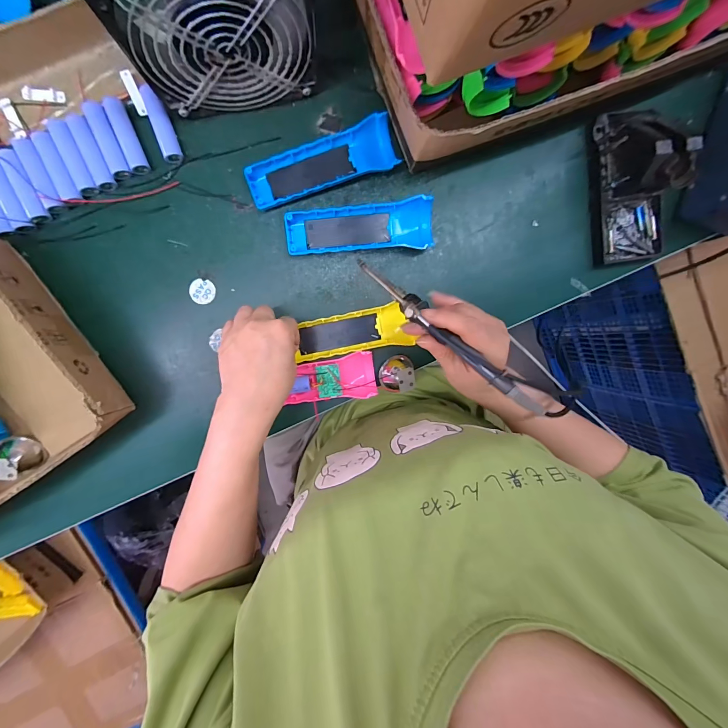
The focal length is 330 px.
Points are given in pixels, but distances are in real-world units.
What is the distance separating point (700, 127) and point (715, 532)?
43.7 cm

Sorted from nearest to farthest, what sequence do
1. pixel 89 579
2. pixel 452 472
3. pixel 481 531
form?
1. pixel 481 531
2. pixel 452 472
3. pixel 89 579

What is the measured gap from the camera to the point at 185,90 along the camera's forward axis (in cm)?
29.5

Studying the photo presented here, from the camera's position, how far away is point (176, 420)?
1.240ft

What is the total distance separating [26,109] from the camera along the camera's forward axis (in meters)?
0.32

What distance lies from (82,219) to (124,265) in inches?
2.29

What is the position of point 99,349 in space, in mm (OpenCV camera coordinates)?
(-288, -16, 359)

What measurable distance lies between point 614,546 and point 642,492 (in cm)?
14.8

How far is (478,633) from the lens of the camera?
0.16 meters

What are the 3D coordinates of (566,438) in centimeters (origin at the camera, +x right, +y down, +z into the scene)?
(20.6, 7.6, 33.6)

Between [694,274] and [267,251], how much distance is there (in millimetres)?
732

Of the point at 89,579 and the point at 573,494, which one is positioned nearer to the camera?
the point at 573,494

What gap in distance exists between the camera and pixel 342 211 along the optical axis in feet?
1.14

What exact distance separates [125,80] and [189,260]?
0.17 metres

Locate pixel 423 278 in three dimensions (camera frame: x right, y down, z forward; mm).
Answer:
(68, -98, 378)

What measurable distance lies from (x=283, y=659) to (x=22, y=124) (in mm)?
506

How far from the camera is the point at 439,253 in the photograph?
0.38 meters

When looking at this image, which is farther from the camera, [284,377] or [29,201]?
[29,201]

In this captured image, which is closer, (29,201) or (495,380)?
(495,380)

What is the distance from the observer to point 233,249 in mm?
359

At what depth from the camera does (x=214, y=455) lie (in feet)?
0.89

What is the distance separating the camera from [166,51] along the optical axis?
9.96 inches

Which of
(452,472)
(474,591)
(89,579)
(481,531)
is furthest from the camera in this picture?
(89,579)
